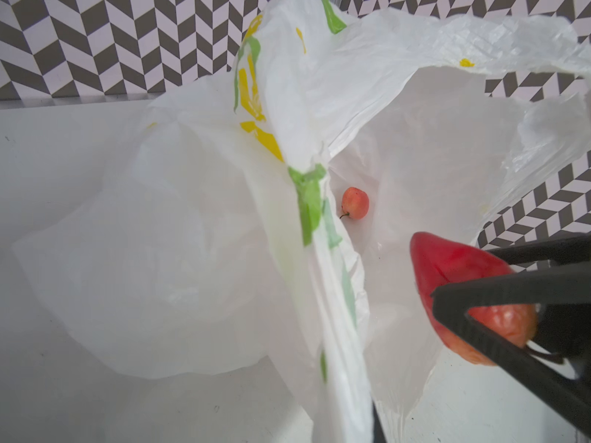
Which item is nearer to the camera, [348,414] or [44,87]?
[348,414]

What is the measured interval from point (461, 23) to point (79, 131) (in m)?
0.380

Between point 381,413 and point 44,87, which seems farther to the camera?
point 44,87

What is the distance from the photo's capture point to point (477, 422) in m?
0.232

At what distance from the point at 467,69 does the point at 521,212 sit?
37.6 centimetres

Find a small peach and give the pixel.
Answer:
(355, 203)

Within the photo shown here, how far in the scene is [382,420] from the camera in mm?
215

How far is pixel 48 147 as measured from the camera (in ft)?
0.986

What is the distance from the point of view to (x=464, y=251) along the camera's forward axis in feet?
0.367

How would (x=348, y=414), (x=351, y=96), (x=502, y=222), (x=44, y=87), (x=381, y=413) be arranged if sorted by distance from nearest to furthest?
(x=348, y=414) → (x=351, y=96) → (x=381, y=413) → (x=44, y=87) → (x=502, y=222)

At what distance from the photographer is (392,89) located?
13.6 cm

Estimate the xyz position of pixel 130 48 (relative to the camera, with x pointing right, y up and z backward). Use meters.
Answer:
(-0.193, 0.194, -0.359)

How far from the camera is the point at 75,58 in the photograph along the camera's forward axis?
1.103 feet

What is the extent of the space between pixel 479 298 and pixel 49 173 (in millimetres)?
363

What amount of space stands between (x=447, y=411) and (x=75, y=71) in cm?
54.5

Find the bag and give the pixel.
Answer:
(192,249)

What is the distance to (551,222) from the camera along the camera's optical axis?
0.347 m

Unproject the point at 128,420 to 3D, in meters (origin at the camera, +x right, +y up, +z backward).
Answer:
(-0.112, -0.127, -0.184)

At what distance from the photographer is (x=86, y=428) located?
17.8 centimetres
